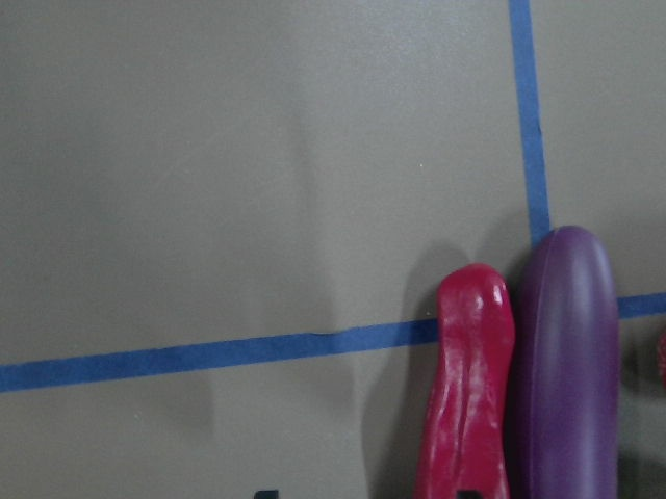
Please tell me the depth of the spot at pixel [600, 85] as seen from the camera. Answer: The estimated depth of the spot at pixel [600, 85] from the camera is 21.2 cm.
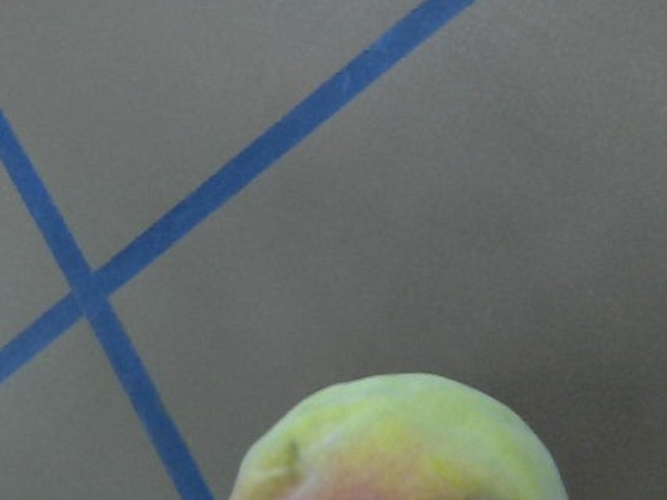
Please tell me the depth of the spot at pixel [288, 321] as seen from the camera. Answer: The estimated depth of the spot at pixel [288, 321] from the camera is 21.4 cm.
